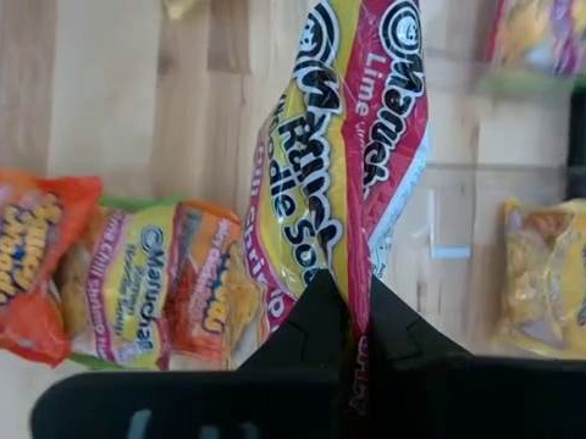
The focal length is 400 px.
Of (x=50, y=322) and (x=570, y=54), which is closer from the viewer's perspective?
(x=50, y=322)

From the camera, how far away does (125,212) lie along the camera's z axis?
30.3 cm

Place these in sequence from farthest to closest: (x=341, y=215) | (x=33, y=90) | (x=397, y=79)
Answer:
(x=33, y=90) > (x=397, y=79) > (x=341, y=215)

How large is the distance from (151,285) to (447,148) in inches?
11.63

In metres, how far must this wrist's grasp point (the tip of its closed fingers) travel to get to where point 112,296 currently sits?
0.238

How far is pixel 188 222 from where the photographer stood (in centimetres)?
32.0

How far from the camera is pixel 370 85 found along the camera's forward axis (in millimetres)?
120

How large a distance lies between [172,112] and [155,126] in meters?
0.019

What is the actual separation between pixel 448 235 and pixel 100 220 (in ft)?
1.017

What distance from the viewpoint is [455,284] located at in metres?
0.381

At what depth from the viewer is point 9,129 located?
0.334 metres

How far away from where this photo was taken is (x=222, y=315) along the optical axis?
31.5 centimetres

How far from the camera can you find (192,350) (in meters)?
0.313

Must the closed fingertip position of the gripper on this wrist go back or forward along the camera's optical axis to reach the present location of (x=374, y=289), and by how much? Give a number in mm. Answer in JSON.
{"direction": "back", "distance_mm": 20}

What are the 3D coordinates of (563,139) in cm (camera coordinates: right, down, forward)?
(27.4, -8.1, 39.4)

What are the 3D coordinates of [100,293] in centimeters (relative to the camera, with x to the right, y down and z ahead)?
(-14.5, 5.6, 29.5)

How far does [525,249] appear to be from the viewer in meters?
0.348

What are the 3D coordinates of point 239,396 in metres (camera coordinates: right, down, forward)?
(-0.005, 0.016, 0.035)

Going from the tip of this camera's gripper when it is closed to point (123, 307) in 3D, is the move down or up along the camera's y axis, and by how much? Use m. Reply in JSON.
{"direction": "down", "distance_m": 0.047}

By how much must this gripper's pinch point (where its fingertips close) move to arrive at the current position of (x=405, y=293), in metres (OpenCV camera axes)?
(0.097, 0.052, 0.267)

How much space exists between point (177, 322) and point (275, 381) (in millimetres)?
300

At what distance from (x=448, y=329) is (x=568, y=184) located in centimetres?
19.1

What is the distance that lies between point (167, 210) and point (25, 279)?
112 millimetres

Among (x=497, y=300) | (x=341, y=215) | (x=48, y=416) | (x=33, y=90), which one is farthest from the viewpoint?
(x=497, y=300)

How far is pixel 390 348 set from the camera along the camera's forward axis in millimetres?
64

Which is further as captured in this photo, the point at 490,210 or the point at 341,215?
the point at 490,210

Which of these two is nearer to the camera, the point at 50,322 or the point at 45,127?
the point at 50,322
